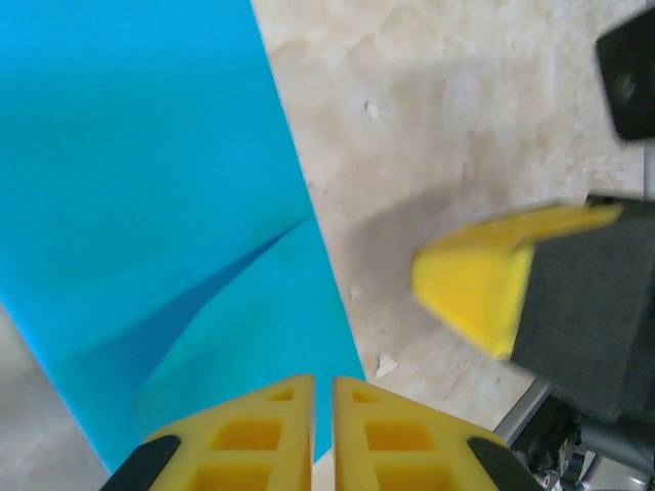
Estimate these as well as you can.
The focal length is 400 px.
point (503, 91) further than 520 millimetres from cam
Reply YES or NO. NO
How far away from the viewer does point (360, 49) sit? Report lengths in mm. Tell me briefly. About 165 millimetres.
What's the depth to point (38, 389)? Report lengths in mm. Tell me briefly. I'd estimate 103 millimetres.
